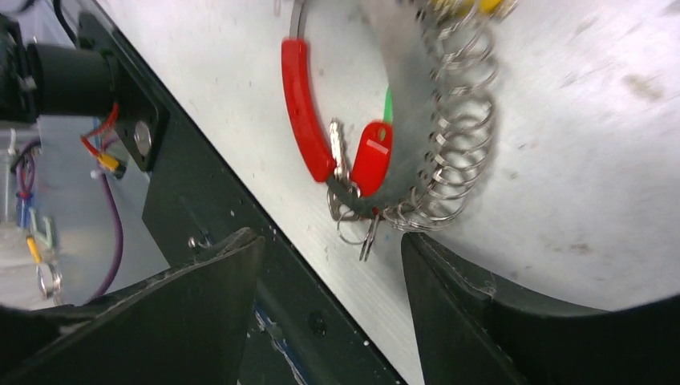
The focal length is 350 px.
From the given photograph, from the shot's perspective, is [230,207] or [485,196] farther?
[230,207]

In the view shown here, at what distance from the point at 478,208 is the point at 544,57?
60 millimetres

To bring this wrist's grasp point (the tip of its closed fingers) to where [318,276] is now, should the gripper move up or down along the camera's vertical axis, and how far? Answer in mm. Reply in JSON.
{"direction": "down", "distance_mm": 32}

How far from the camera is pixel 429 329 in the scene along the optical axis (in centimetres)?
10.8

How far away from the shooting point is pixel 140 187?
0.35 metres

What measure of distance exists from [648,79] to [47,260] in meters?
0.83

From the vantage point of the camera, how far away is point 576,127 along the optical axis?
11.7cm

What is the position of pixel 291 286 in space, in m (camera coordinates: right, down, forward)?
(-0.029, 0.060, 0.221)

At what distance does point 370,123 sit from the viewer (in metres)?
0.17

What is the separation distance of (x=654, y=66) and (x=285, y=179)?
0.557ft

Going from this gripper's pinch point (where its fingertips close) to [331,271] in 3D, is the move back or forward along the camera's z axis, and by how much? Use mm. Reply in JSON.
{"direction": "forward", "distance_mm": 48}

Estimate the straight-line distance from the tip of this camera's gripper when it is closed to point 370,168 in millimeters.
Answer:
39

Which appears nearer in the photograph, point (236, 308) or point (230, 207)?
point (236, 308)

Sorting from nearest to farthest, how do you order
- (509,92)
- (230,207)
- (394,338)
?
(509,92) → (394,338) → (230,207)

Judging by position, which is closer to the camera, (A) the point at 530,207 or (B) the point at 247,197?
(A) the point at 530,207

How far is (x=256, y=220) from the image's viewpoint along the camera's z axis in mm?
235

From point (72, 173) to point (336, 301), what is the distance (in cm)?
47.9

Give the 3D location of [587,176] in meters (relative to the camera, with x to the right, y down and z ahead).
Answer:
(0.085, -0.005, 0.117)

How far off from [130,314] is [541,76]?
138 millimetres

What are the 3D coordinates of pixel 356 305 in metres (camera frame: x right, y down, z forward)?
(0.010, 0.062, 0.189)

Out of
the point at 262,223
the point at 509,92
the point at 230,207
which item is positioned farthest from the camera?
the point at 230,207

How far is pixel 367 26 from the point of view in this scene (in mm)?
162

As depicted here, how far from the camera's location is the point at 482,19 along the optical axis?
0.430ft

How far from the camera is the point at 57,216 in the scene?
1.877 ft

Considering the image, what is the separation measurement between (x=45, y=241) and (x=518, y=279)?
783mm

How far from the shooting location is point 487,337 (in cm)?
6.7

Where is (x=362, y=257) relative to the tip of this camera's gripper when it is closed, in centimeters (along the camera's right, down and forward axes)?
(1.6, 1.6, 3.3)
